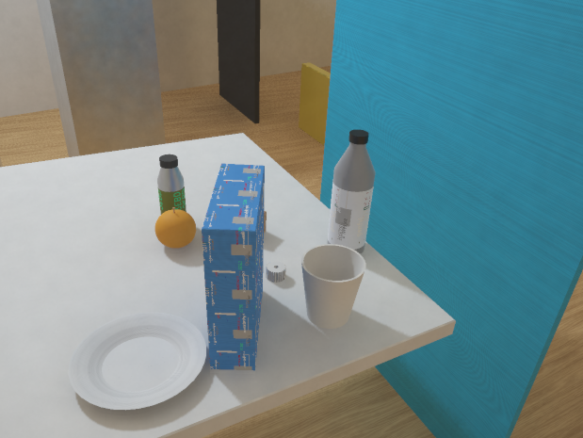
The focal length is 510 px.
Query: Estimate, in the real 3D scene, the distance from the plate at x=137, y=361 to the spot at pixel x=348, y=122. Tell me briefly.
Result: Close to 89.6 cm.
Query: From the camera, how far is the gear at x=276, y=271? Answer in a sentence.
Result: I'd say 79.8 cm.
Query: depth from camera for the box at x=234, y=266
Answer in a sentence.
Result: It's about 56.4 cm away.
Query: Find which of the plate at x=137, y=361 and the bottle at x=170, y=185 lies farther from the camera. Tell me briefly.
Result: Farther: the bottle
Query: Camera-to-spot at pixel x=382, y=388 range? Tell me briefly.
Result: Close to 142.6 cm.
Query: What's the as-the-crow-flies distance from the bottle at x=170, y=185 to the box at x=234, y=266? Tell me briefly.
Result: About 36.0 cm.
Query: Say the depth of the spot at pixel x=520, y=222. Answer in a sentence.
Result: That's 92.1 cm.
